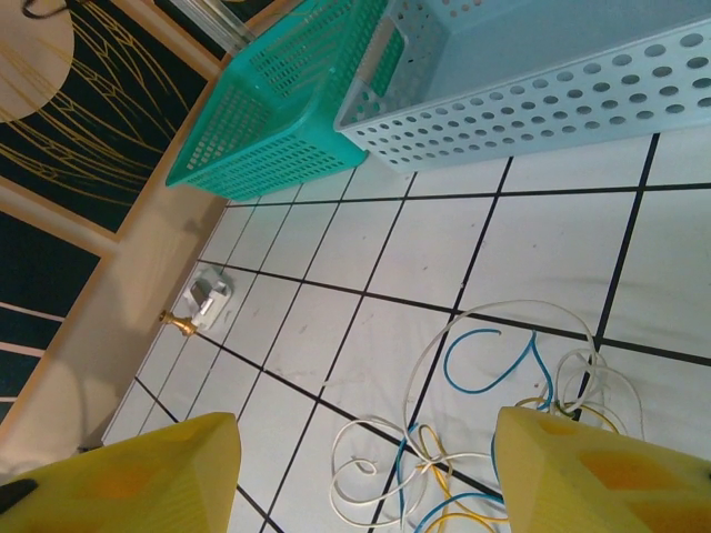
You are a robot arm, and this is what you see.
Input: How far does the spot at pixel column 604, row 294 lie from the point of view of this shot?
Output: Close to 25.3 centimeters.
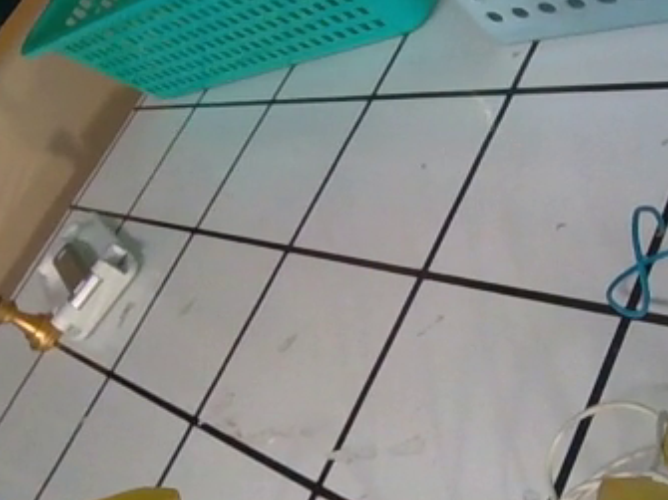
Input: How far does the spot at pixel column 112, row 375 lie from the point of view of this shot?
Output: Close to 47.1 centimeters.
